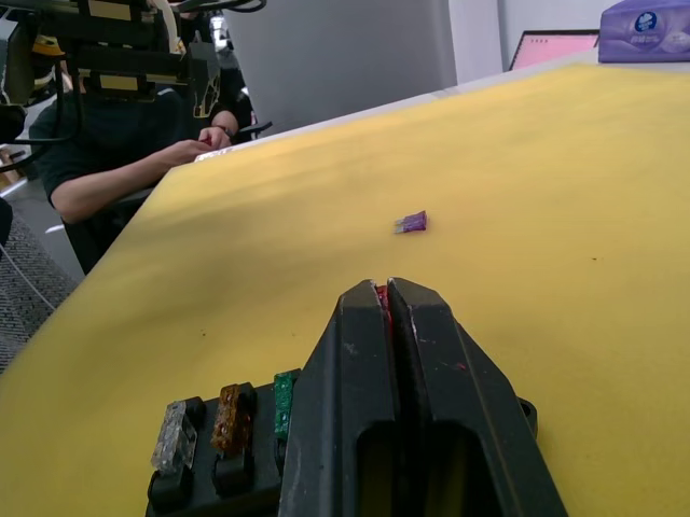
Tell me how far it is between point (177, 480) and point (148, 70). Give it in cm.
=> 21.6 centimetres.
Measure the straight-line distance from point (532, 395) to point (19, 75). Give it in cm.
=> 24.8 centimetres.
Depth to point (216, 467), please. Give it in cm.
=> 10.1 centimetres.
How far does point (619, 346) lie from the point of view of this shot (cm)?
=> 12.9 centimetres.
